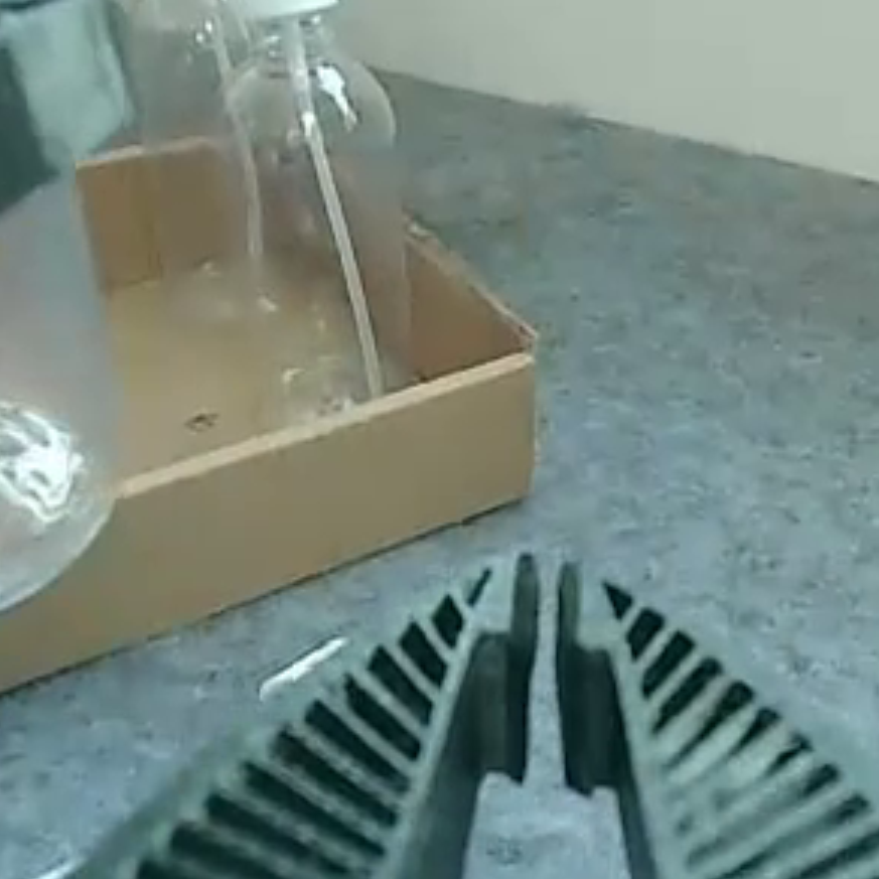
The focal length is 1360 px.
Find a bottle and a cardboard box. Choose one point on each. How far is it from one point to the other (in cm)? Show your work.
Bottle: pixel (309, 104), depth: about 30.0 cm
Cardboard box: pixel (240, 518), depth: about 27.7 cm
Difference across the image: about 8.8 cm
Depth difference = 30.0 - 27.7 = 2.3 cm
Total distance = sqrt(difference across the image^2 + depth difference^2) = sqrt(8.8^2 + 2.3^2) = 9.1 cm
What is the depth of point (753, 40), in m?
0.474
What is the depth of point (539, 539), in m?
0.315
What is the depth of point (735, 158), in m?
0.488
